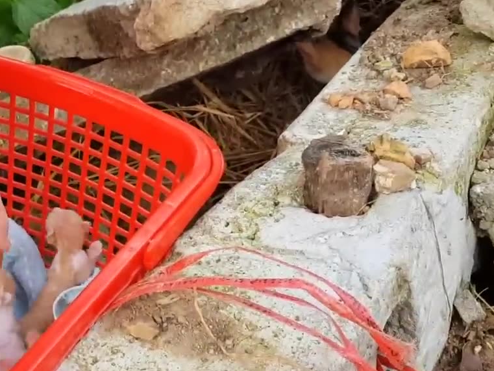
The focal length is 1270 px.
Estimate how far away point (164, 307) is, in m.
1.092
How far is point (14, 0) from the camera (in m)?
1.649
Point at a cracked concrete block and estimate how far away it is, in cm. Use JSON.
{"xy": [224, 41], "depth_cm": 150.4}
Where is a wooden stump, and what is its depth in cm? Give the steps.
Pixel: (337, 177)
Edges: (329, 136), (343, 216)
Span in pixels = √((343 - 329)² + (216 - 136)²) = 81 px
Real span ≈ 7.6 cm
Distance = focal length × real span / span in pixels = 1270 × 7.6 / 81 = 119.2 cm
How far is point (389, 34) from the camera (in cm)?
145.8
